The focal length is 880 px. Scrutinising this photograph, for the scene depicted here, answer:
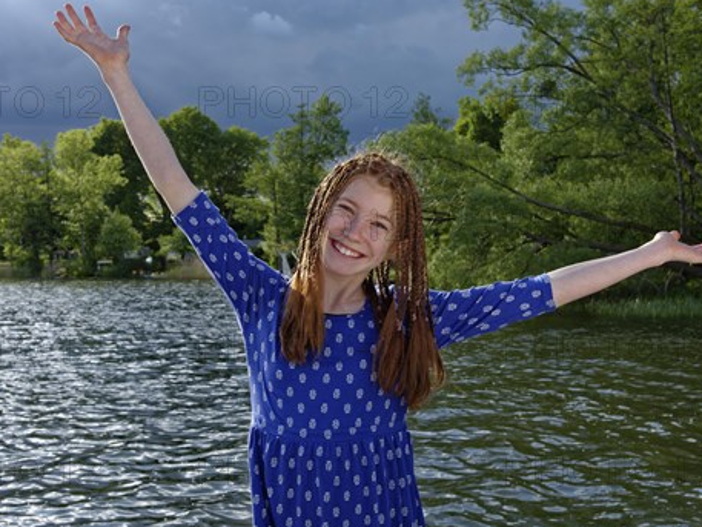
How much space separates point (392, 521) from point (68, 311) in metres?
29.9

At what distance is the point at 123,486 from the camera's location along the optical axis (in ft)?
29.2

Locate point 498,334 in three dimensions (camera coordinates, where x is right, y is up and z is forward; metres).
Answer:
(3.59, -1.72, 21.50)

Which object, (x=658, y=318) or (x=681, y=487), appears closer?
(x=681, y=487)

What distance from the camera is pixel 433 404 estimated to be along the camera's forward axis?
12.8 meters

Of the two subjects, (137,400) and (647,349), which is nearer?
(137,400)

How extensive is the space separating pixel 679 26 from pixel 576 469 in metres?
21.3

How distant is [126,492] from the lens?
8.69 metres

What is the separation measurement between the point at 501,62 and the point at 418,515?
27.9 metres

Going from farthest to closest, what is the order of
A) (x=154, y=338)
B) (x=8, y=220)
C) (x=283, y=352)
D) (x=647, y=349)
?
(x=8, y=220) > (x=154, y=338) > (x=647, y=349) > (x=283, y=352)

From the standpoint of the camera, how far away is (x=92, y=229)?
2511 inches

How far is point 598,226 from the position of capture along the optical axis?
29.9 m

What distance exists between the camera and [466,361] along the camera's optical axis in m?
17.2

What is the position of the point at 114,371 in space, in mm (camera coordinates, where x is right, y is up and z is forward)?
(-4502, -2046, 16761)

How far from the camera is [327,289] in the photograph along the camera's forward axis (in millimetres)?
2367

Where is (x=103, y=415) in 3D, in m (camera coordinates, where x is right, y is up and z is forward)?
(-3.51, -2.16, 12.50)

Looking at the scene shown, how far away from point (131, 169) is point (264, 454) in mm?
75946

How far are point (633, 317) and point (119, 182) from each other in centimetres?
5020

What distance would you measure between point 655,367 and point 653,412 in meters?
4.04

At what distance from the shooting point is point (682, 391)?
44.8ft

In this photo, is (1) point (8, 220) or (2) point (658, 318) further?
(1) point (8, 220)

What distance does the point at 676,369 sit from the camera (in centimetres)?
1567

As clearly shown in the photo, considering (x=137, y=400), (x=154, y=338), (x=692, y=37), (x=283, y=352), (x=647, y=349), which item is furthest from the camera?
(x=692, y=37)
